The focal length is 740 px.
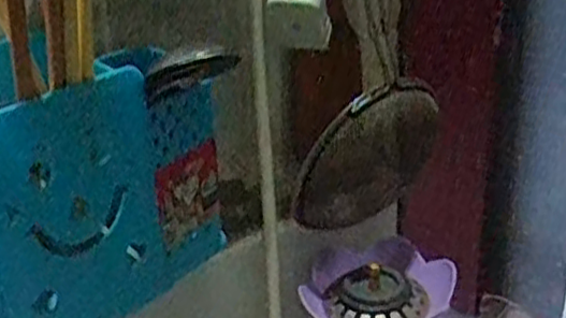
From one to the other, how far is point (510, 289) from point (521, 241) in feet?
0.569

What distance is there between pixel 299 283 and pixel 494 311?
1.776m

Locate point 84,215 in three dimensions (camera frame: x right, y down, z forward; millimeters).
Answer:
(-96, 27, 358)

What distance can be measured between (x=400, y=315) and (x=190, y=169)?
20.7cm

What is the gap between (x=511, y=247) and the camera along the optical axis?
6.773ft

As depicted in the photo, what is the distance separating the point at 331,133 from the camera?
545mm

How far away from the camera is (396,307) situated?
20.55 inches

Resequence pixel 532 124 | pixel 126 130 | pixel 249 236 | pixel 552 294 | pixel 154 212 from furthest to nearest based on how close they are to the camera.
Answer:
pixel 552 294
pixel 532 124
pixel 249 236
pixel 154 212
pixel 126 130

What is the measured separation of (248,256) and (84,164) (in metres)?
0.213

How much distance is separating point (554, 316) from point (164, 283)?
6.257 ft

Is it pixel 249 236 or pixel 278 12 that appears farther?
pixel 249 236

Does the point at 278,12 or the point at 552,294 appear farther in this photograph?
the point at 552,294

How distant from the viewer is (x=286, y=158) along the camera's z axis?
0.546m

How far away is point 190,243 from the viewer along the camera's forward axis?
0.420 metres

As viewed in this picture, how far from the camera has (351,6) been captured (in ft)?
1.705

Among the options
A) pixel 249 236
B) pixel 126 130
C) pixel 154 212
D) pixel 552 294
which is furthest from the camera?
pixel 552 294

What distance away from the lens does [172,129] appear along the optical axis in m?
0.372

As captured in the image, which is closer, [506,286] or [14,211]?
[14,211]

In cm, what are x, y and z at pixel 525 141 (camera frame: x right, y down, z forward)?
(53.4, -3.9, 162.0)

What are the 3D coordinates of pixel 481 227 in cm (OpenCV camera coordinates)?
(55.6, 19.1, 205.9)

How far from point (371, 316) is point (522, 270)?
5.614 feet

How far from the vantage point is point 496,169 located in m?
1.797

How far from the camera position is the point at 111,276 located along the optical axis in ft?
1.261
